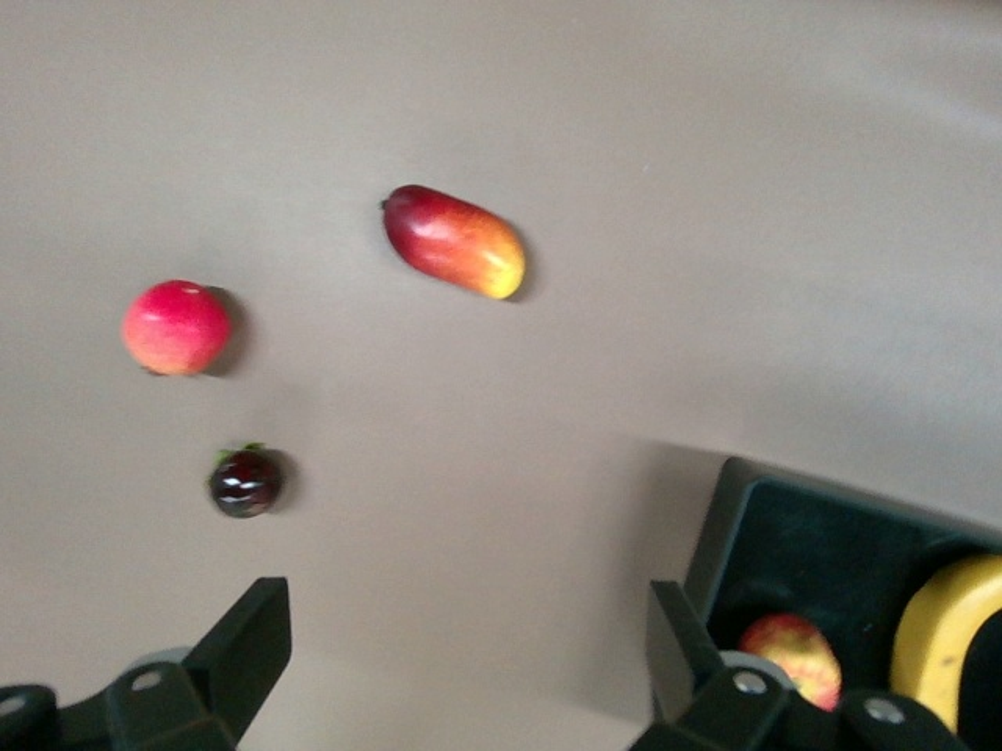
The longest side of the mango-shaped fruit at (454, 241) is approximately 4 inches.
